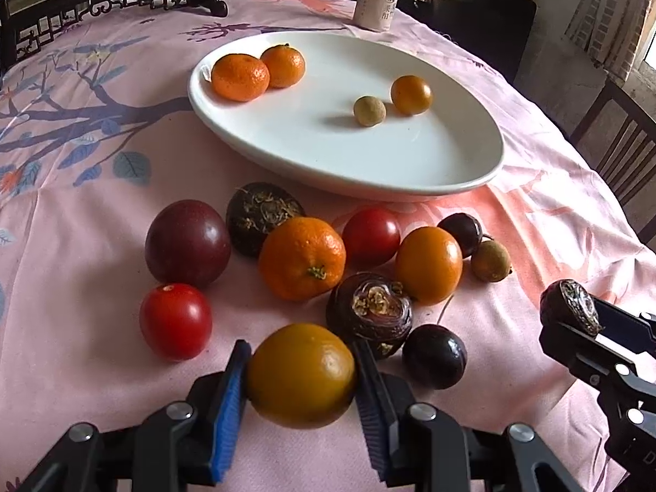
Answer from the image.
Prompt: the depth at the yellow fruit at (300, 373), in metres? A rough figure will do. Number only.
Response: 0.10

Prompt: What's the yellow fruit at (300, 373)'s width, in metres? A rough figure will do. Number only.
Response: 0.03

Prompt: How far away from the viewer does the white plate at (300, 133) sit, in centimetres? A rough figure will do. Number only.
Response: 23

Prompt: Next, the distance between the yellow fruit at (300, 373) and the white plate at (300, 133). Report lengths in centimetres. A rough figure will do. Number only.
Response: 18

